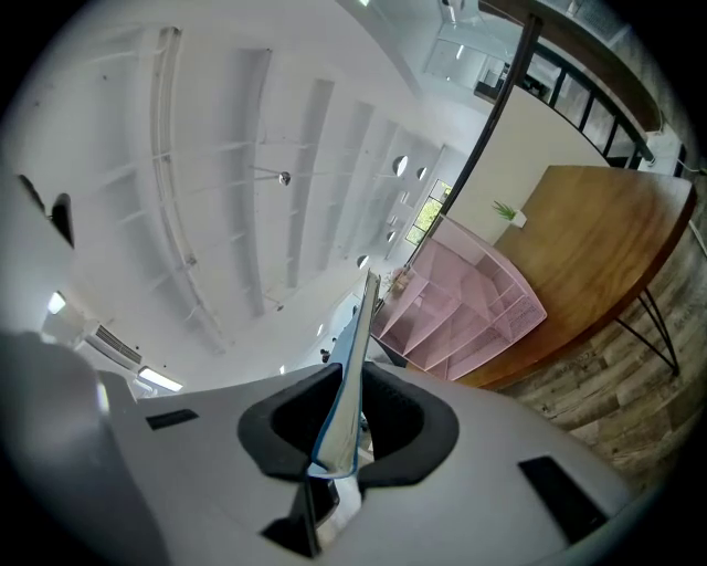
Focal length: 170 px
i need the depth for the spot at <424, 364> The spot at <424, 364> has a depth from the camera of 40.0 cm.
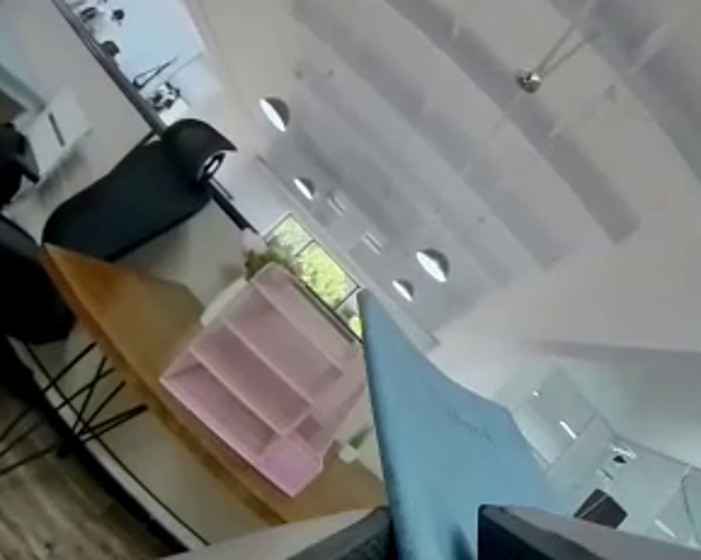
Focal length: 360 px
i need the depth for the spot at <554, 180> The spot at <554, 180> has a depth from the camera of 339.3 cm.
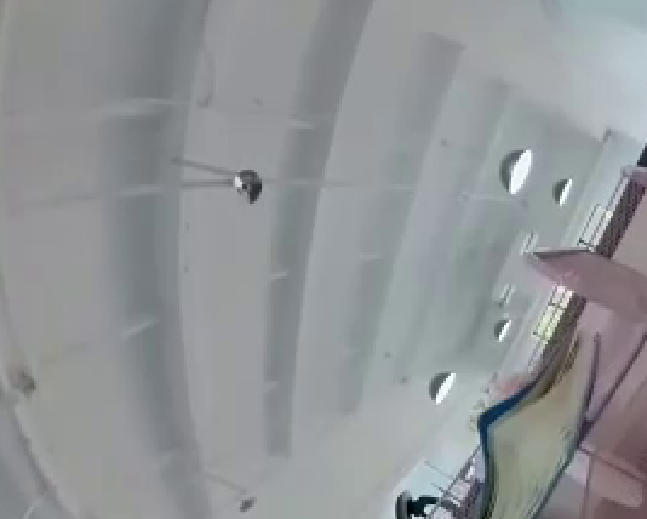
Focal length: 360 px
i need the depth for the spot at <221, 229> The spot at <221, 229> has a depth from the camera of 320.9 cm.
